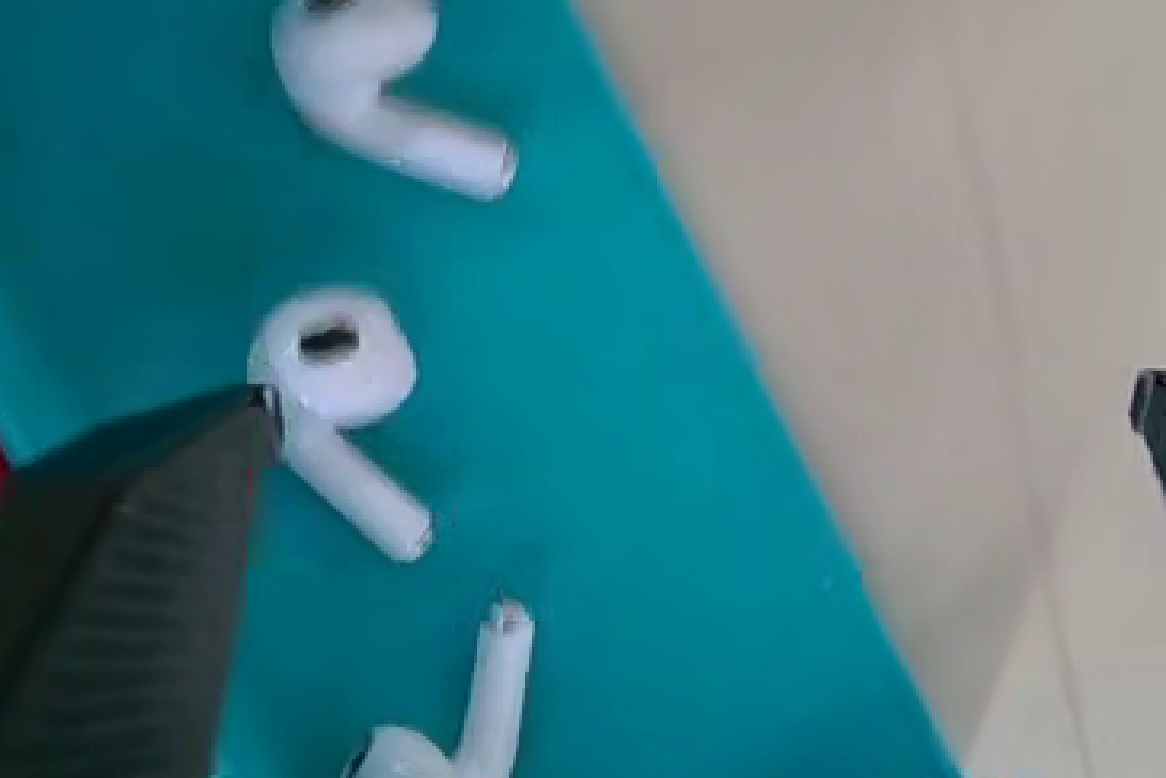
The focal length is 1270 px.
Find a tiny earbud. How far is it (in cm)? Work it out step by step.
Location: (331, 360)
Endpoints: (302, 293), (409, 560)
Apparent size = √((409 - 302)² + (560 - 293)²) = 288 px
Actual size ≈ 3.9 cm
Distance = focal length × actual size / apparent size = 1270 × 3.9 / 288 = 17.2 cm
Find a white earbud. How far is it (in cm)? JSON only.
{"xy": [353, 27], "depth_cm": 16.2}
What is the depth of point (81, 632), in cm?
6.5
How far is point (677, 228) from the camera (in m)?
0.192
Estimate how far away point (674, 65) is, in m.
0.191
